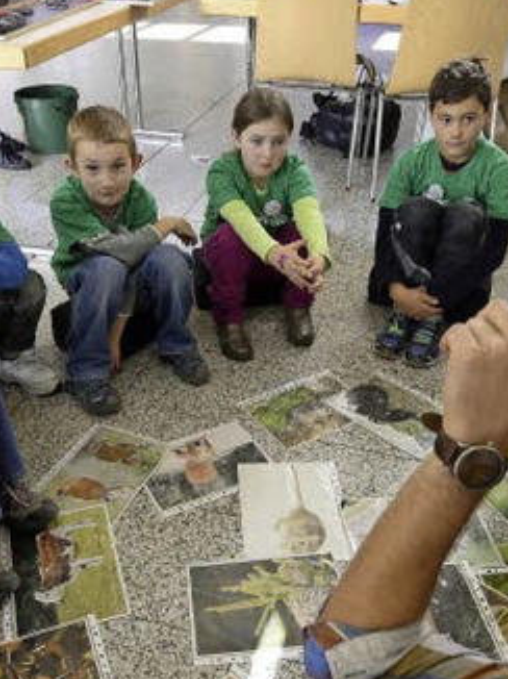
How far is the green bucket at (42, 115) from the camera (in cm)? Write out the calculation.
Edges: (46, 83), (46, 155)
Actual span ~ 33.2 cm
Span in the image = 155 - 83 = 72 px
Focal length ~ 740 px
Depth = focal length * actual span / span in the image = 740 * 33.2 / 72 = 341.2 cm
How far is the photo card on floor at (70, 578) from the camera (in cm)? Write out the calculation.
Edges: (13, 603), (124, 582)
Actual span ~ 23.6 cm
Span in the image = sqrt((124 - 13)**2 + (603 - 582)**2) = 113 px
Depth = focal length * actual span / span in the image = 740 * 23.6 / 113 = 154.5 cm
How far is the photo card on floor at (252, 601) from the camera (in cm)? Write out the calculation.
Edges: (188, 577), (337, 577)
Actual span ~ 29.7 cm
Span in the image = 337 - 188 = 149 px
Depth = focal length * actual span / span in the image = 740 * 29.7 / 149 = 147.5 cm
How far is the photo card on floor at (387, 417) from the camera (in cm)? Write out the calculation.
Edges: (343, 383), (433, 440)
Actual span ~ 29.0 cm
Span in the image = sqrt((433 - 343)**2 + (440 - 383)**2) = 107 px
Depth = focal length * actual span / span in the image = 740 * 29.0 / 107 = 200.6 cm
